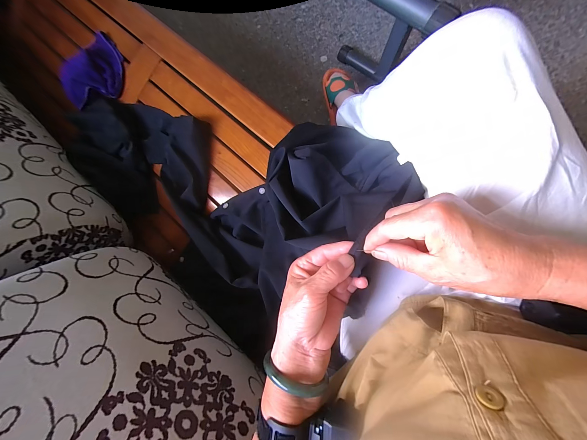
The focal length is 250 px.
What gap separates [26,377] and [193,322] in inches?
7.22

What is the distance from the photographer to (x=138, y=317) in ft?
1.144

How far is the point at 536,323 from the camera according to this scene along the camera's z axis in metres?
0.215

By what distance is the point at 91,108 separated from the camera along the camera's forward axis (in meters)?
0.593

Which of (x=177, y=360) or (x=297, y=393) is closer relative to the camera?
(x=297, y=393)

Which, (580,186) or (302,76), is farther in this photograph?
(302,76)

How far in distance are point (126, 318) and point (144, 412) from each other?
0.117m

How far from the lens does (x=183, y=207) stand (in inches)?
19.06

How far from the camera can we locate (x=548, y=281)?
0.159 m

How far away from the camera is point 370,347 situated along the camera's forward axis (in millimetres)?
248

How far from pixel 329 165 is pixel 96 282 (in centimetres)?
37.8

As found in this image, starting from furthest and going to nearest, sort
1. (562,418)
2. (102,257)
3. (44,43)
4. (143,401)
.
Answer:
(44,43) → (102,257) → (143,401) → (562,418)

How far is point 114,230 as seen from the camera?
49.7 centimetres

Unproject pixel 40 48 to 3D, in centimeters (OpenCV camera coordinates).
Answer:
(-68.0, -46.1, 66.5)

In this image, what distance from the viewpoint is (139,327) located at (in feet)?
1.112

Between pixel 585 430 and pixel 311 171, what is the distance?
0.321 m

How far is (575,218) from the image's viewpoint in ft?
0.696

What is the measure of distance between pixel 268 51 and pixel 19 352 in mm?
993

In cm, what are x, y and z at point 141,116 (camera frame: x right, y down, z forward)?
(-34.4, -23.6, 56.1)

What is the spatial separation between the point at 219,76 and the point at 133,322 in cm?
47.6

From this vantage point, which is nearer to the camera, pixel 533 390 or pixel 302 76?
pixel 533 390

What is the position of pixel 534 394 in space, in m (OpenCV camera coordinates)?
(0.128, 0.093, 0.131)

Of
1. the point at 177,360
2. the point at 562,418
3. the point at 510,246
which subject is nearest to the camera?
the point at 562,418
